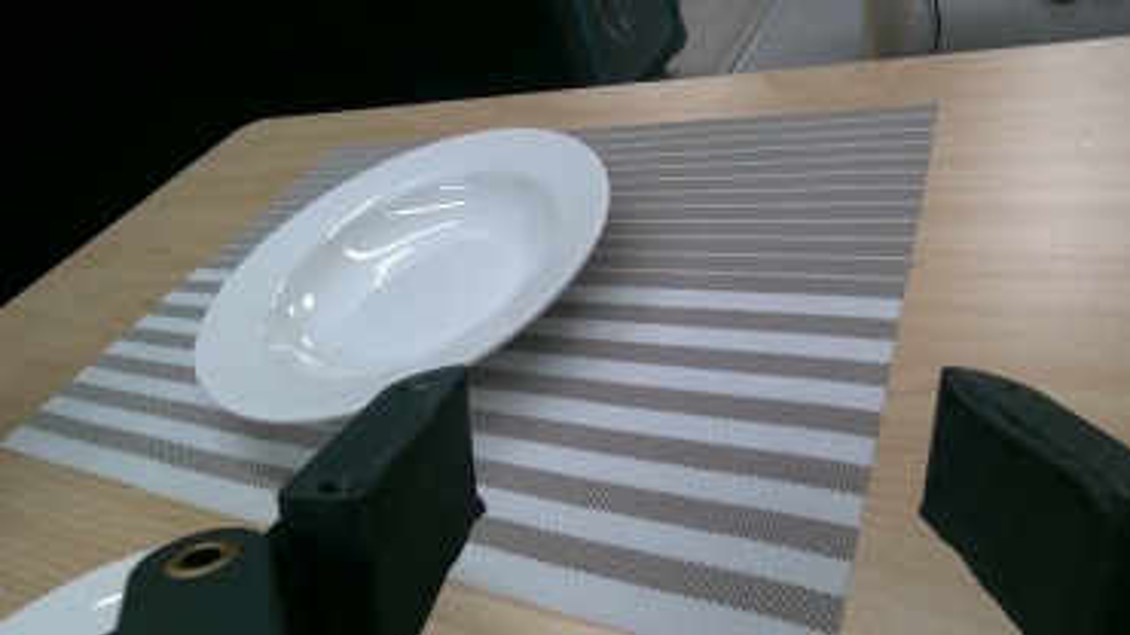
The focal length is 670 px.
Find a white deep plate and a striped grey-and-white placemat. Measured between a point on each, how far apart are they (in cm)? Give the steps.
White deep plate: pixel (404, 267), depth ≈ 36.6 cm
Striped grey-and-white placemat: pixel (734, 398), depth ≈ 25.0 cm
Gap in the image plane ≈ 17.9 cm
Depth gap = 36.6 − 25.0 = 11.6 cm
Distance = √(gap in the image plane² + depth gap²) = √(17.9² + 11.6²) = 21.3 cm
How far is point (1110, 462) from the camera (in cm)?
6.8
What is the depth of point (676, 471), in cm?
23.5
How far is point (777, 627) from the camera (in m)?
0.190
